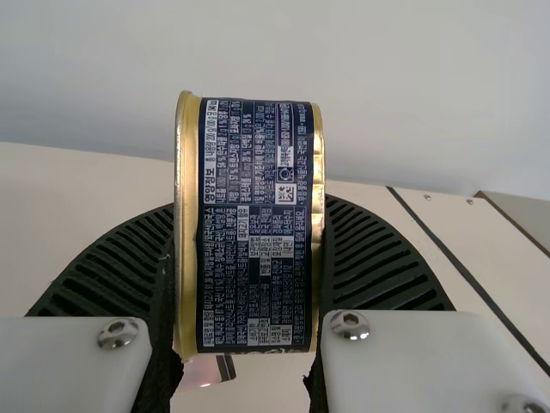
Operator: I need the actual distance from the can located at <258, 224> to pixel <343, 126>, not the on-screen one. Report lengths in mm. Just the number.
Robot: 476
Operator: How far is pixel <376, 131> to pixel <403, 271>? Report lengths in mm. Just the number.
Robot: 519
Operator: Seen from the camera, which is farther off, pixel <376, 131> or the can located at <258, 224>?
Robot: pixel <376, 131>
